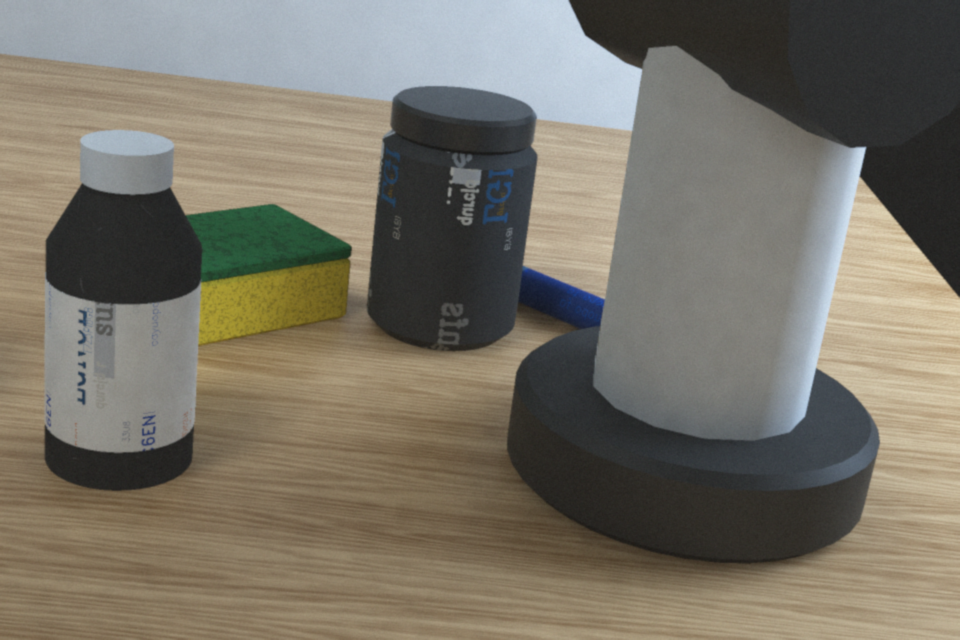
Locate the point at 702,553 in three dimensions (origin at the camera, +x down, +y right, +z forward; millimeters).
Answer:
(80, 76, 482)

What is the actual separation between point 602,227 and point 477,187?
0.797 ft

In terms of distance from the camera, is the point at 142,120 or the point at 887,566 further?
the point at 142,120

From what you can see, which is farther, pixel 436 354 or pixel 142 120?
pixel 142 120

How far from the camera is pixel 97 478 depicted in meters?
0.482

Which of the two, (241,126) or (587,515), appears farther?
(241,126)

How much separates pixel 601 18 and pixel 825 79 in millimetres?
97

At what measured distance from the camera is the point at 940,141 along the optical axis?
3007 millimetres

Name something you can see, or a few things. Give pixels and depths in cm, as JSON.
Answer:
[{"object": "bottle", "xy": [121, 320], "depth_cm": 46.1}]

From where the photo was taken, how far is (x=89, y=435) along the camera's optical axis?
0.476 meters

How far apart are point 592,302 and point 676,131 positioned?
20.1 cm

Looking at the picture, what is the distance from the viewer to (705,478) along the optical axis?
0.473 m

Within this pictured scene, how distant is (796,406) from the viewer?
0.508 meters

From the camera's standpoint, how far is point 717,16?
434 mm

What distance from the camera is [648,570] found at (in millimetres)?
477

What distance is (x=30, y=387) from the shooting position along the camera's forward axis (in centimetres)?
54.9

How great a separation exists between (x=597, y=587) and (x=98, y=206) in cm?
20.5

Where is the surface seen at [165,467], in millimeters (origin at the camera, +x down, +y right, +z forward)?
(51, -110, 491)
